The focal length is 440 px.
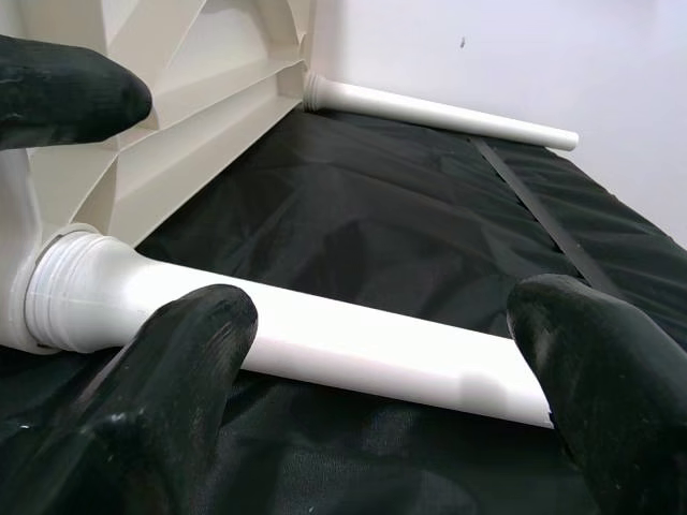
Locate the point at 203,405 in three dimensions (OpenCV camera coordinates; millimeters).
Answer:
(-23, 26, 70)

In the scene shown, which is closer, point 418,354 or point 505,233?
point 418,354

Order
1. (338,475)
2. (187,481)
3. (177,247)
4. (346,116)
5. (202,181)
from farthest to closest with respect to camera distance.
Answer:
(346,116), (202,181), (177,247), (338,475), (187,481)

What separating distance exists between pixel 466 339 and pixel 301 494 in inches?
2.97

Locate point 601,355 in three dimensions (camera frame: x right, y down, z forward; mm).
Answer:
(40, 18, 67)

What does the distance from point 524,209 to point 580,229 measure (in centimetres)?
4.4

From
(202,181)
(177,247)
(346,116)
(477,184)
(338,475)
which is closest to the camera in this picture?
(338,475)

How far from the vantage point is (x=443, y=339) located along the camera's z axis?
0.500 feet

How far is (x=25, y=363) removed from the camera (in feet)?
0.449

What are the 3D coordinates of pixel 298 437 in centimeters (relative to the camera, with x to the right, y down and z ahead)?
(-1.4, 6.0, 13.2)

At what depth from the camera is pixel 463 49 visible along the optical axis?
0.588 metres

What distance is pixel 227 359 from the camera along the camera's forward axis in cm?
8.2

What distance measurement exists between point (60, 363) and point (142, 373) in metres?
0.103

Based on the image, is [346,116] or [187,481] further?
[346,116]

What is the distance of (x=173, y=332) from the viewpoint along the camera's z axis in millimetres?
70

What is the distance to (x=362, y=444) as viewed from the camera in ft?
0.435

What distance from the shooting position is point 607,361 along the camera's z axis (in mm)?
66

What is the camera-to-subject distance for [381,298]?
206 mm

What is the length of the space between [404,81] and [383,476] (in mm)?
575

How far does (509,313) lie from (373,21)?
573mm

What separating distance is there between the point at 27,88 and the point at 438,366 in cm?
13.3

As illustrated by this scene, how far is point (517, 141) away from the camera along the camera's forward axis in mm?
581
